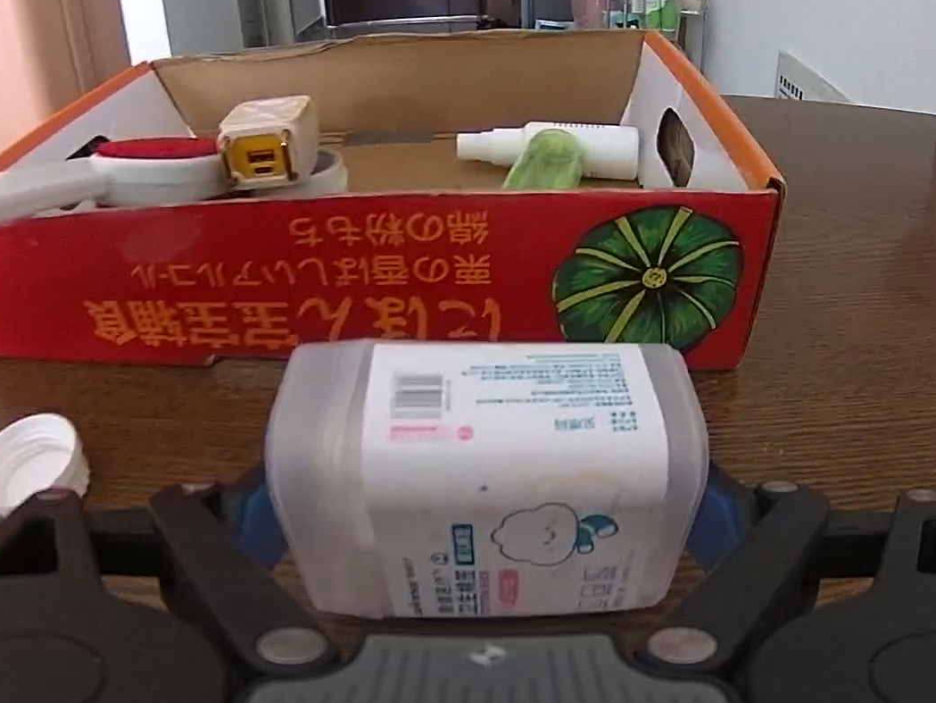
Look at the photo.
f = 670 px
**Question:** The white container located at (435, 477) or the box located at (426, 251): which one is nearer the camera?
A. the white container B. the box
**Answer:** A.

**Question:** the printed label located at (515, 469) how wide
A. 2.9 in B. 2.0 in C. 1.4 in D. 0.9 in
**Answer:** B.

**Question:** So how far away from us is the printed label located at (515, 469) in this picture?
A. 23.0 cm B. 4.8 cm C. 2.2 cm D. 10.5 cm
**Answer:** D.

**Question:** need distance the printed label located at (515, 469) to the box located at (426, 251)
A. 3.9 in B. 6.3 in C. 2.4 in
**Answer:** A.

